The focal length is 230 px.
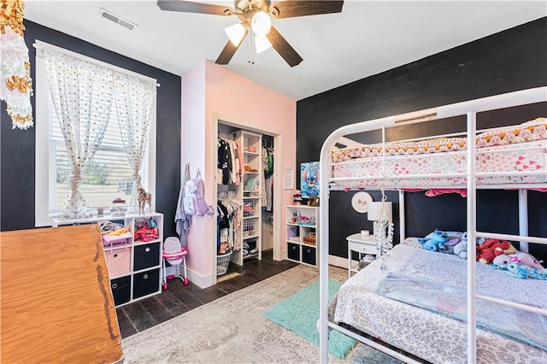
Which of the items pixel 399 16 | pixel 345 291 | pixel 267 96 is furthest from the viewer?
pixel 267 96

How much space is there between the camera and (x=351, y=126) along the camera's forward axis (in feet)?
3.88

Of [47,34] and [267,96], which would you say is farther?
[267,96]

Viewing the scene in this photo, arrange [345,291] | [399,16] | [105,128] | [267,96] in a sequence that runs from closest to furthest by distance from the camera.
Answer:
[345,291] → [399,16] → [105,128] → [267,96]

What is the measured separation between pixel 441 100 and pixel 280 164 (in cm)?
227

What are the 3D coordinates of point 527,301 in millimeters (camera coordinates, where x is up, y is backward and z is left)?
(-641, -1212, -1367)

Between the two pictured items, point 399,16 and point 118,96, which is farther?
point 118,96

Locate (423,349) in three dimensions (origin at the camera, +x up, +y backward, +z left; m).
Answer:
(-0.77, -1.04, -0.70)

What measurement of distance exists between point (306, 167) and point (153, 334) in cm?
296

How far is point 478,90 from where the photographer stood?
2400 mm

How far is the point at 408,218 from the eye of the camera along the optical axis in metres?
2.81

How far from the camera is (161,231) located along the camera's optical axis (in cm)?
262

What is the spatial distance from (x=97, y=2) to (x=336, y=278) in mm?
3721

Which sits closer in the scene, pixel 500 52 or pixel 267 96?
pixel 500 52

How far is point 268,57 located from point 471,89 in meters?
2.26

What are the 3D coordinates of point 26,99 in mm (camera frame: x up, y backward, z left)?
(430, -1174, 1289)

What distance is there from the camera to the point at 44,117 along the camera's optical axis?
2.17 meters

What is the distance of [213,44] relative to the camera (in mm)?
2438

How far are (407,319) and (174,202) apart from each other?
2822 mm

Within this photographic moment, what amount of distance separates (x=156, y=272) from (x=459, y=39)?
13.6 feet

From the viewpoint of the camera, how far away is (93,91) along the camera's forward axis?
241 centimetres

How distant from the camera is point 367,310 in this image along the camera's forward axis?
1226 millimetres

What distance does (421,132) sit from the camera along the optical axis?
9.03 feet
